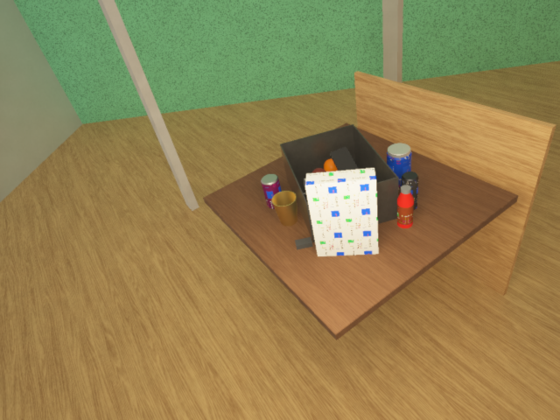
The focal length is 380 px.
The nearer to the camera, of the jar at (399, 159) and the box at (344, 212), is the box.
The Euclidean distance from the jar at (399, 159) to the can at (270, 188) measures 0.5 m.
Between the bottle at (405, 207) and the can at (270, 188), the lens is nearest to the bottle.
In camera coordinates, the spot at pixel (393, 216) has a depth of 1.3 m.
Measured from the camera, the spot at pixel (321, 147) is 1.5 m away.
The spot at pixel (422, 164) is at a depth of 1.5 m.
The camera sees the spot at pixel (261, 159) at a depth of 2.9 m.
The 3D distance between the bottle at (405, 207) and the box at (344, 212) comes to 0.2 m.
